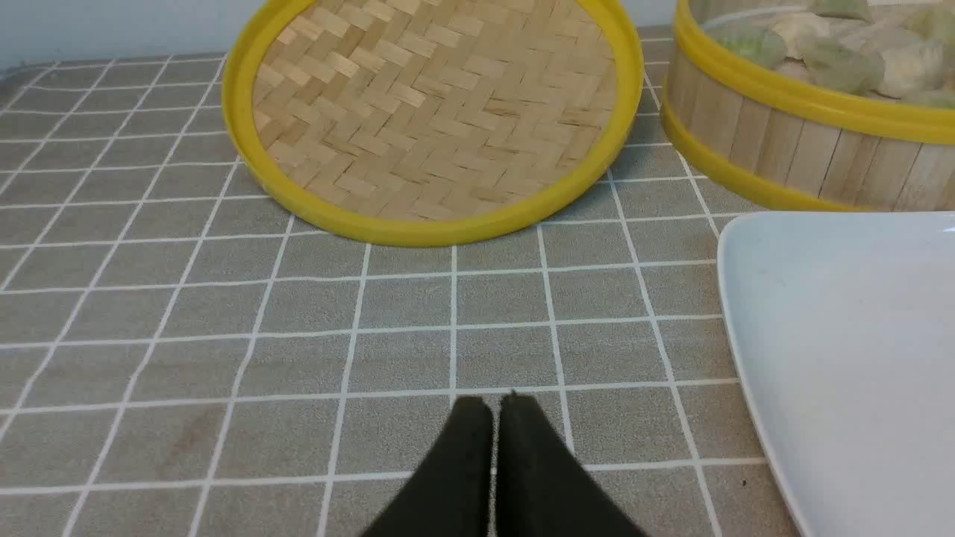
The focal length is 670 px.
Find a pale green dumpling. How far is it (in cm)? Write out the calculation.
Pixel: (847, 71)
Opposite edges: (801, 53), (880, 81)
Size in the image = √((880 - 801)² + (81 - 53)²) = 84 px
Real size ≈ 5.0 cm
Depth = focal length · real size / size in the image = 670 · 5.0 / 84 = 39.9 cm
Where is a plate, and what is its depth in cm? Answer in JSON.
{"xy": [837, 280], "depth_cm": 32.5}
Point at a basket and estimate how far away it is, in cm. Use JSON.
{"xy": [810, 148], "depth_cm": 34.7}
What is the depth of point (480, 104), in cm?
44.1
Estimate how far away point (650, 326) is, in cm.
31.8
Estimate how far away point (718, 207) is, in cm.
38.5
